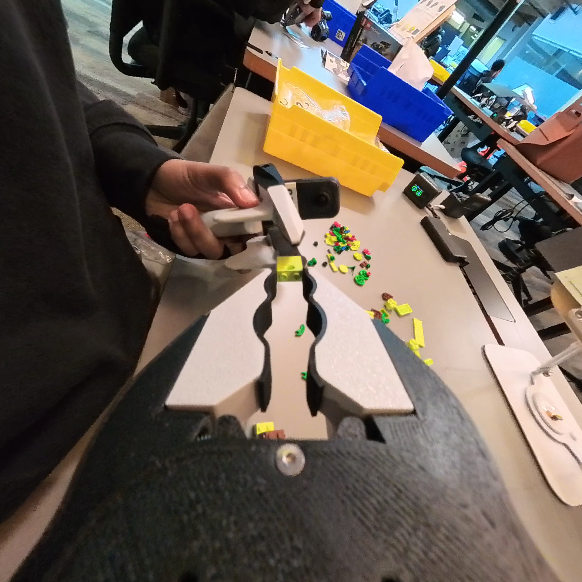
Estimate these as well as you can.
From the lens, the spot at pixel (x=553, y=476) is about 335 mm away.
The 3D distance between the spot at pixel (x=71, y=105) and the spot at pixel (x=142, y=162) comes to 54 mm.
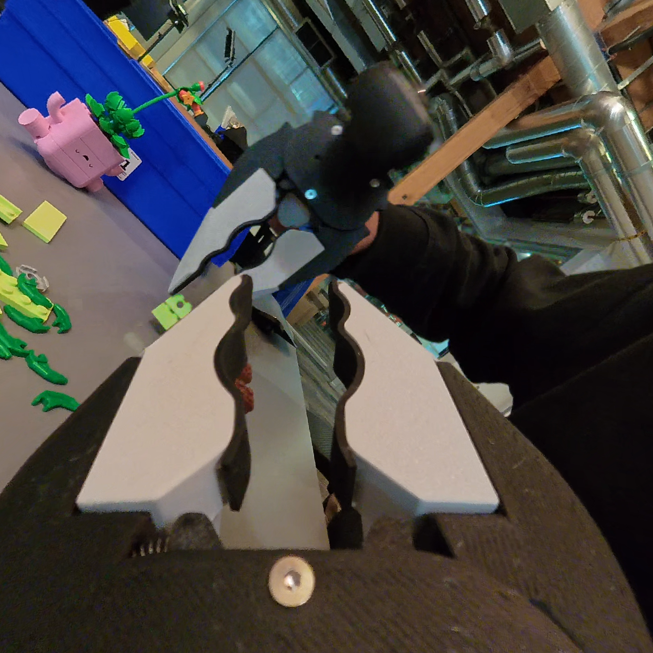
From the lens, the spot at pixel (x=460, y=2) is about 3419 mm away.
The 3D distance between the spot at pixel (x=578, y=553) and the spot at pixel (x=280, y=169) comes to 234 mm.
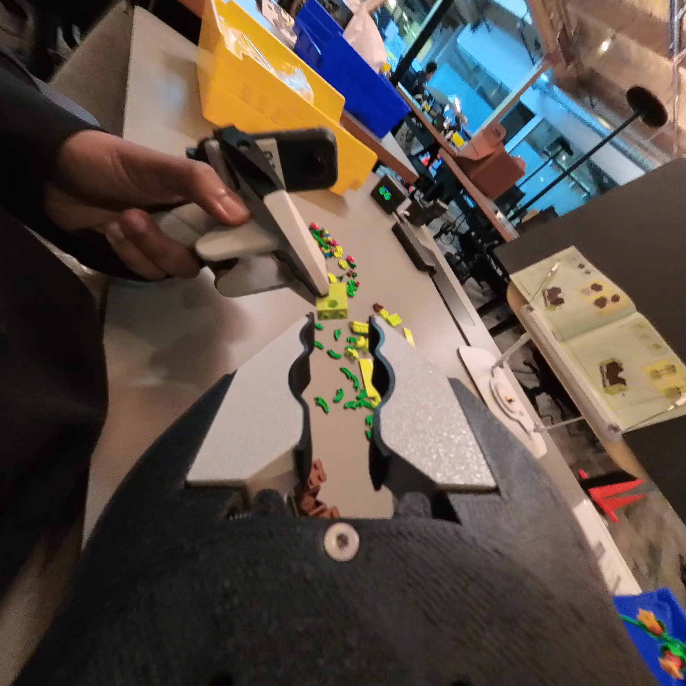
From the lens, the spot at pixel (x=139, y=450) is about 173 mm away.
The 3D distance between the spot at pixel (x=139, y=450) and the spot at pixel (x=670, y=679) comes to 409 mm.
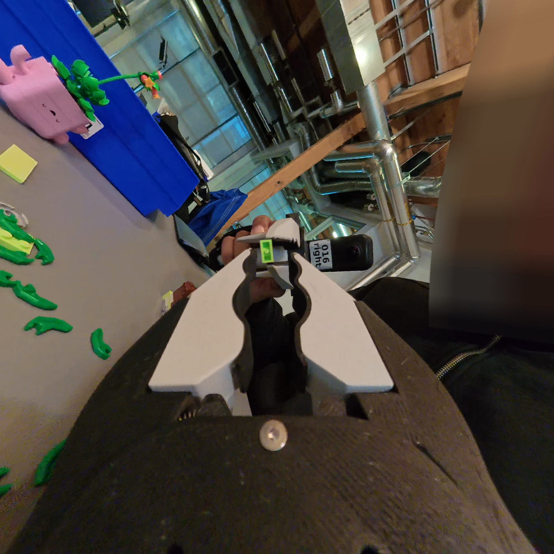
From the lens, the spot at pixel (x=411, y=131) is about 3052 mm away.
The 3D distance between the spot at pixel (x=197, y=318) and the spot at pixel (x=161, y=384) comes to 26 mm.
